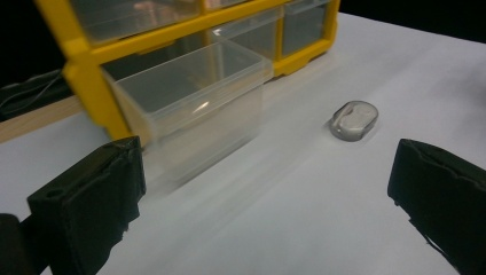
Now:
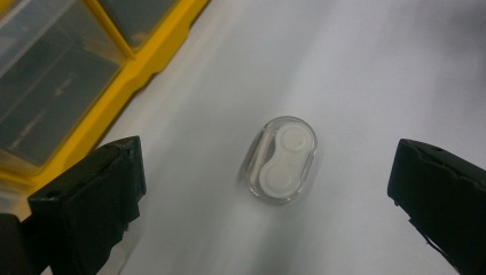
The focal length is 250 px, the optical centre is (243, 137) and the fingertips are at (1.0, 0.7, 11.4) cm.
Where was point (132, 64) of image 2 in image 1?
[276, 63]
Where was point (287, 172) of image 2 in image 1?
[357, 121]
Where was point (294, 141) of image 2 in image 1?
[364, 110]
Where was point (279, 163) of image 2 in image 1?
[353, 117]
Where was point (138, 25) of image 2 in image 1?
[290, 45]
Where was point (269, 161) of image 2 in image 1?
[348, 115]
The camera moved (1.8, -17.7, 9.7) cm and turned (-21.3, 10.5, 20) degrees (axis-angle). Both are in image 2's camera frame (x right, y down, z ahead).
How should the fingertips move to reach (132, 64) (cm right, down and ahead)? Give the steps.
Same point in image 1: (276, 63)
Lens distortion: small
Without the rotation = (276, 63) rotated by (21.3, -10.5, -20) degrees = (180, -56)
Disparity in y = -56 - 64 = -120 px
Pixels from centre = -56 - 137 = -193 px
Depth = (focal length × move down - pixels from centre × move ahead) / disparity = (250 × (-17.7) - (-193) × 9.7) / (-120) = (-4425 - (-1872.1)) / (-120) = -2552.9 / (-120) = 21.3 cm
Right of the camera = (x - centre x) × depth / focal length = (132 - 243) × 21.3 / 250 = -9.5 cm
Down from the camera = (y - centre y) × depth / focal length = (64 - 137) × 21.3 / 250 = -6.2 cm
Offset = (right, down, depth) - fingertips = (-9.5, -6.2, 21.3) - (1.0, 0.7, 11.4) = (-10.5, -6.9, 9.9) cm
Is that point where the fingertips would close? no
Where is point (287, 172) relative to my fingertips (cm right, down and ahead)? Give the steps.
Same point in image 1: (357, 121)
Lens distortion: small
Without the rotation = (357, 121) rotated by (21.3, -10.5, -20) degrees = (287, -8)
Disparity in y = -8 - 172 = -180 px
Pixels from centre = -8 - 137 = -145 px
Depth = (focal length × move down - pixels from centre × move ahead) / disparity = (250 × (-17.7) - (-145) × 9.7) / (-180) = (-4425 - (-1406.5)) / (-180) = -3018.5 / (-180) = 16.8 cm
Right of the camera = (x - centre x) × depth / focal length = (287 - 243) × 16.8 / 250 = 3.0 cm
Down from the camera = (y - centre y) × depth / focal length = (172 - 137) × 16.8 / 250 = 2.4 cm
Offset = (right, down, depth) - fingertips = (3.0, 2.4, 16.8) - (1.0, 0.7, 11.4) = (2.0, 1.7, 5.4) cm
Is that point where the fingertips would close? no
